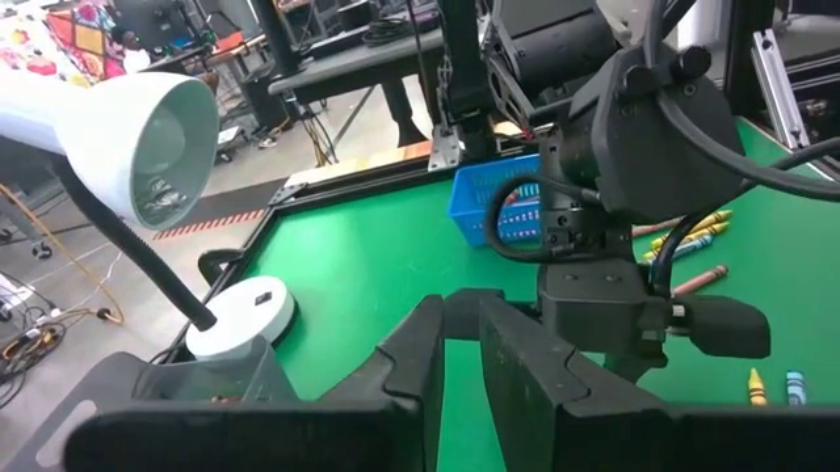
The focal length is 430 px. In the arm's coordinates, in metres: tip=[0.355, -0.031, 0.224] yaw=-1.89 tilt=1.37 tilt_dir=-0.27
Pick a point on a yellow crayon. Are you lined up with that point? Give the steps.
Yellow crayon: at (754, 384)
Spot straight below the gripper: below the image
Gap right in the image ~ 0.162 m
Gap up in the image ~ 0.107 m
Image right, in the arm's axes = (cos(yaw), sin(yaw)) = (cos(-1.89), sin(-1.89)) = (-0.314, -0.949)
Image up, in the arm's axes = (-sin(yaw), cos(yaw)) = (0.949, -0.314)
Move = gap right * image right + gap up * image up = 0.162 * (-0.314, -0.949) + 0.107 * (0.949, -0.314) = (0.051, -0.187) m
New position = tip + move = (0.355, -0.031) + (0.051, -0.187) = (0.406, -0.218) m
Distance to move = sqrt(0.051**2 + (-0.187)**2) = 0.194 m
Lined up (within 0.02 m)? 0.194 >= 0.02, so no
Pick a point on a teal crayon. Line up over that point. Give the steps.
Teal crayon: at (794, 379)
Spot straight below the gripper: below the image
Gap right in the image ~ 0.186 m
Gap up in the image ~ 0.106 m
Image right, in the arm's axes = (cos(yaw), sin(yaw)) = (cos(-1.89), sin(-1.89)) = (-0.314, -0.949)
Image up, in the arm's axes = (-sin(yaw), cos(yaw)) = (0.949, -0.314)
Move = gap right * image right + gap up * image up = 0.186 * (-0.314, -0.949) + 0.106 * (0.949, -0.314) = (0.042, -0.210) m
New position = tip + move = (0.355, -0.031) + (0.042, -0.210) = (0.397, -0.241) m
Distance to move = sqrt(0.042**2 + (-0.210)**2) = 0.214 m
Lined up before moving (within 0.02 m)? 0.214 >= 0.02, so no
